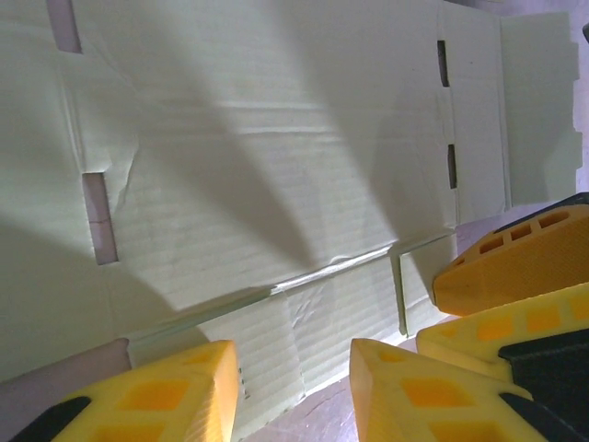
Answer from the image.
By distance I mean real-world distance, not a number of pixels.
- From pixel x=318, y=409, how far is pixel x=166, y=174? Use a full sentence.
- Pixel x=318, y=409 and pixel x=166, y=174 are 8.7 centimetres apart.
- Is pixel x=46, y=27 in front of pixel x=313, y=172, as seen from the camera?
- yes
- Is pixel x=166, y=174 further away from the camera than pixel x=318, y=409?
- no
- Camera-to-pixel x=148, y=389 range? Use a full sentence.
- Relative to the camera, pixel x=148, y=389 sits at a depth of 6.9 centimetres.
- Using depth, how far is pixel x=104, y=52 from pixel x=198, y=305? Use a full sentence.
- Measured in 3D, the distance from pixel x=104, y=52 to pixel x=198, y=305 is 6.2 centimetres.
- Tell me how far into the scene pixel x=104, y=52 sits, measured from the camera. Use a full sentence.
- Pixel x=104, y=52 is at a depth of 7.8 centimetres.
